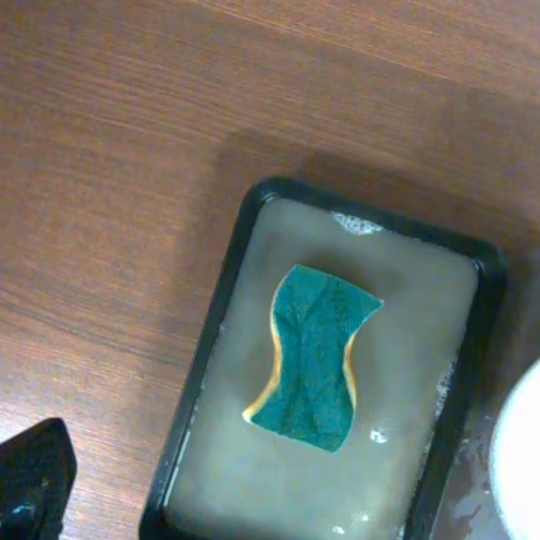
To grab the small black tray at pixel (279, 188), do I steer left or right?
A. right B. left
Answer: B. left
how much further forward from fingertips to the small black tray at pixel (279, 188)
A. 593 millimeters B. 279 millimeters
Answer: B. 279 millimeters
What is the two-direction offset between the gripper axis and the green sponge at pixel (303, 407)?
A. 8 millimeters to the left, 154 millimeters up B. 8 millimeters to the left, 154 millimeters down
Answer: B. 8 millimeters to the left, 154 millimeters down
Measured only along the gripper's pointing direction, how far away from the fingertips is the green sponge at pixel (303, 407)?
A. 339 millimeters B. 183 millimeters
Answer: B. 183 millimeters
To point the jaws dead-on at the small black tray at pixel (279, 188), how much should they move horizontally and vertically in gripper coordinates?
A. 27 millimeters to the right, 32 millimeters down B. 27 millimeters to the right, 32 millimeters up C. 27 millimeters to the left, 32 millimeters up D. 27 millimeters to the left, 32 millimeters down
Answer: D. 27 millimeters to the left, 32 millimeters down
